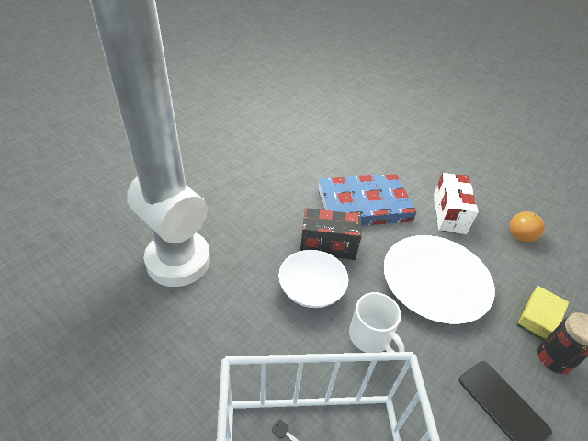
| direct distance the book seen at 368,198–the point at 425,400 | 21 inches |
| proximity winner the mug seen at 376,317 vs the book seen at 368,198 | The mug |
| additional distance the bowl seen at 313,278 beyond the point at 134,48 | 13 inches |
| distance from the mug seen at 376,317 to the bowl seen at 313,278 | 6 inches |
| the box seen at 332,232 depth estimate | 34 inches |
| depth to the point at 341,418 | 26 inches |
